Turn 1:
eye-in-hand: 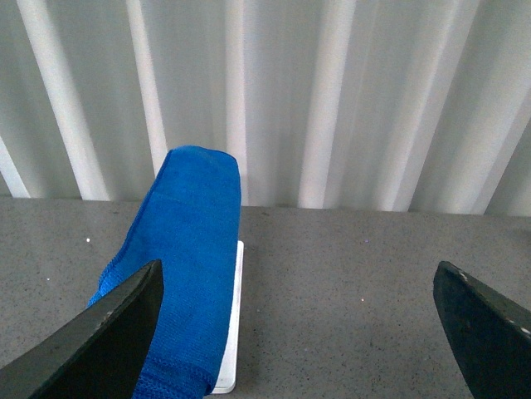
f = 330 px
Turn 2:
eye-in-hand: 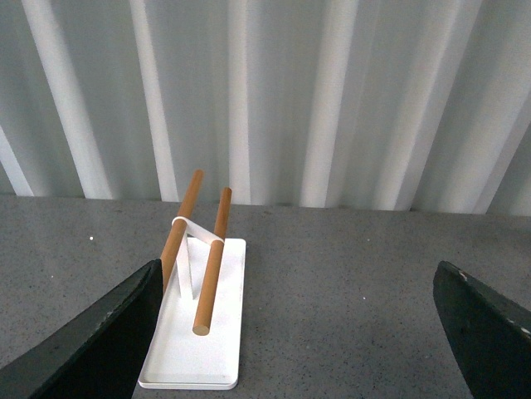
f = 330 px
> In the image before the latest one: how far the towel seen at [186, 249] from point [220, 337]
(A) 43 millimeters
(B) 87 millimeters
(B) 87 millimeters
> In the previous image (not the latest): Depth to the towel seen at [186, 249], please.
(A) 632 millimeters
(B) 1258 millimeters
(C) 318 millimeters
(C) 318 millimeters
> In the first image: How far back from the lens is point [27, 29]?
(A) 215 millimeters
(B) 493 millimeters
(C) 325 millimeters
(B) 493 millimeters
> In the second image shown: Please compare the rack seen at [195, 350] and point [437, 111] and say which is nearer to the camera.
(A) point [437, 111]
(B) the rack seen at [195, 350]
(B) the rack seen at [195, 350]
